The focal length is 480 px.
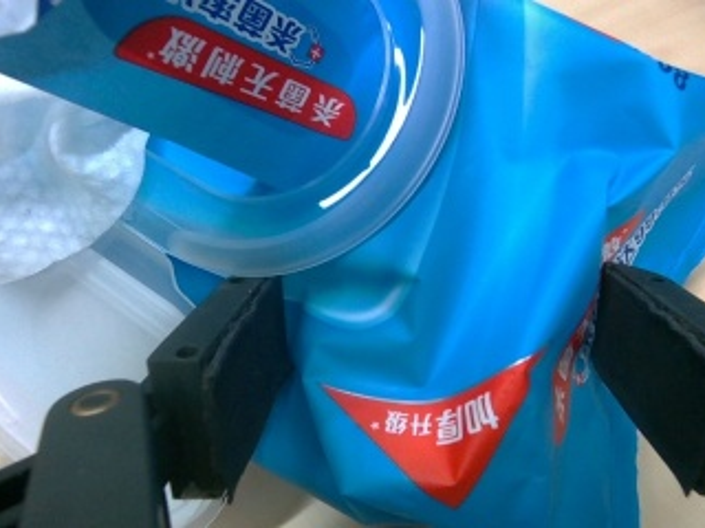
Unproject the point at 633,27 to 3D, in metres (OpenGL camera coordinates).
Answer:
(0.114, 0.096, -0.184)

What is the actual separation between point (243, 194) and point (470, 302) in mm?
44

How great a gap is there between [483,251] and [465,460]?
0.033 meters

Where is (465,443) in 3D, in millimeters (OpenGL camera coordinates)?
(17, -27, -71)

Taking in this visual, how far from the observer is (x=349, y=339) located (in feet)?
0.265

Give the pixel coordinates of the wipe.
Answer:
(16, 188)

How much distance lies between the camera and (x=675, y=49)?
0.176 meters

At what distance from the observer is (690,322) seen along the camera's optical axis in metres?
0.070

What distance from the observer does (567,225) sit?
0.077 meters

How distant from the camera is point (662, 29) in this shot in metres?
0.182

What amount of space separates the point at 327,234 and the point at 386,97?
0.025m

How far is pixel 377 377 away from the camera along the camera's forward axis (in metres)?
0.078

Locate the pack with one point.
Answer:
[457, 221]

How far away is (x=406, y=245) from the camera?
80 millimetres

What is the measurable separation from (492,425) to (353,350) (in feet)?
0.082

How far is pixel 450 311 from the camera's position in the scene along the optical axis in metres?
0.076
